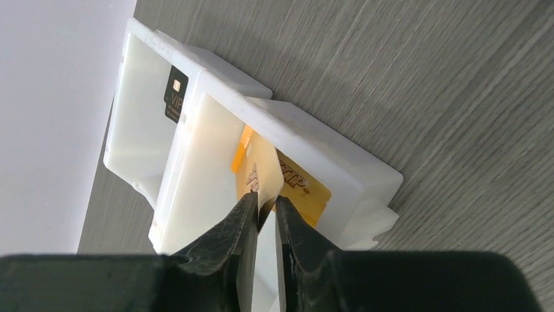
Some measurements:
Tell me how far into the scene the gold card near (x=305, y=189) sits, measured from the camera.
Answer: 7.3 inches
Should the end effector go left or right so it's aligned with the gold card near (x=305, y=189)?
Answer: right
